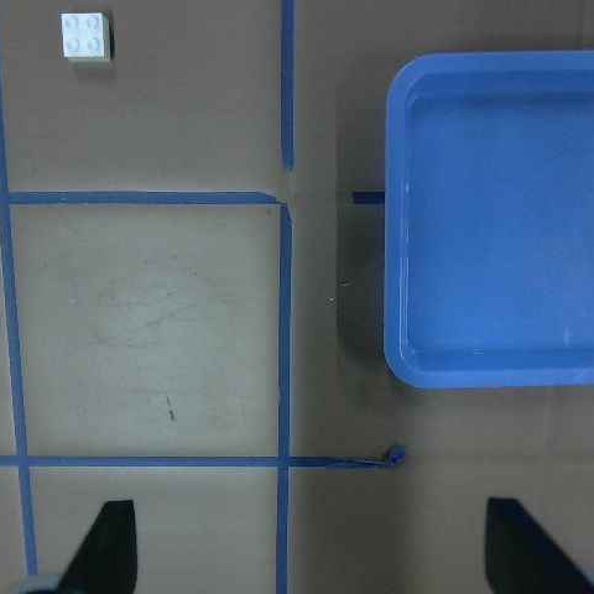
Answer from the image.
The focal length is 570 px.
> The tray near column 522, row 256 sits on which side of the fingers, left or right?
right
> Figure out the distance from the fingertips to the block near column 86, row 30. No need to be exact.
approximately 42 centimeters
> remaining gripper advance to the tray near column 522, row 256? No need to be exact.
approximately 34 centimeters
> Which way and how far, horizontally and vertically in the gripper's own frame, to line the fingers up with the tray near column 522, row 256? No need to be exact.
right: 20 centimeters / up: 6 centimeters
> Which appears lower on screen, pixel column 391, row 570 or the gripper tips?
pixel column 391, row 570
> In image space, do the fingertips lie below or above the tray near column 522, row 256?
below
